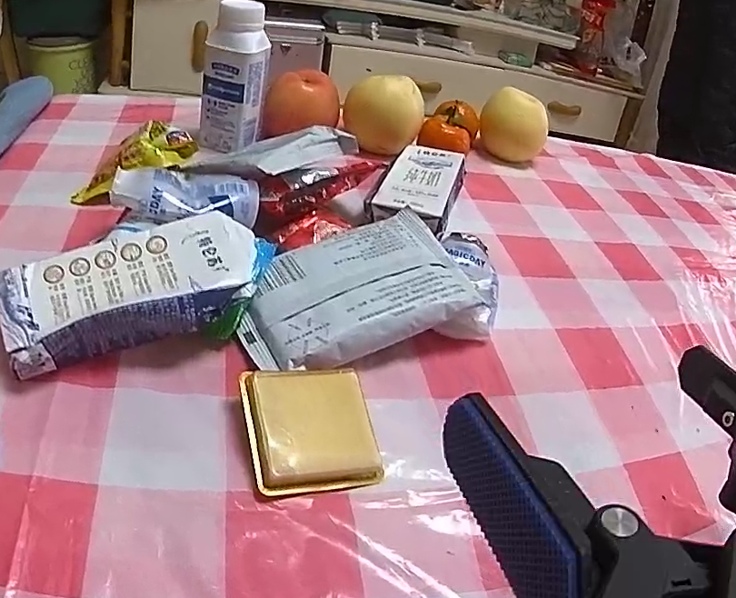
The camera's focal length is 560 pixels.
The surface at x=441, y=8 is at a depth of 145.7 cm.
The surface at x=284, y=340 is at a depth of 29.3 cm.
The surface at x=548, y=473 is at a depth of 9.2 cm.
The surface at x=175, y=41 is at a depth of 132.8 cm.
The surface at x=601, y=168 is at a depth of 64.8 cm.
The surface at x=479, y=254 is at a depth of 38.5 cm.
